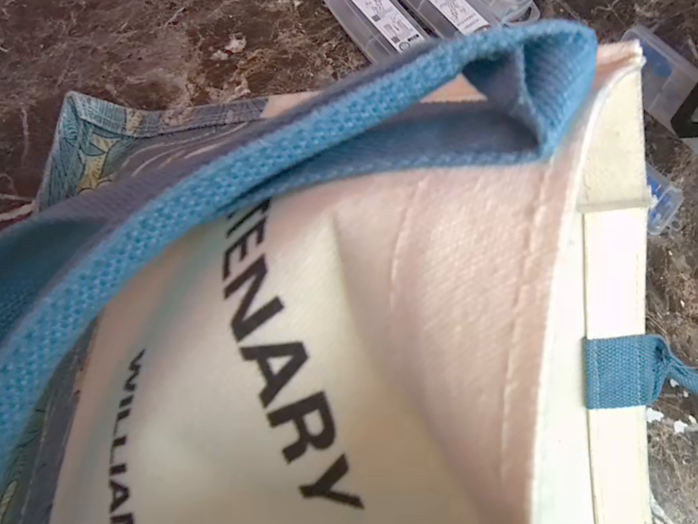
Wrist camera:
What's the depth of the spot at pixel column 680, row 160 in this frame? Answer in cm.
~40.9cm
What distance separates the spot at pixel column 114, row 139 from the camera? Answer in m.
~0.414m
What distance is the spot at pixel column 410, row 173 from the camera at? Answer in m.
~0.109m
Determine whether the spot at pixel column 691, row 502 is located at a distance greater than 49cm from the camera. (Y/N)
N
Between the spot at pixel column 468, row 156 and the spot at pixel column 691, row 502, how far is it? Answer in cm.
~32.7cm
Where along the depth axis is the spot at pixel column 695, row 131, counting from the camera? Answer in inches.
~13.4in
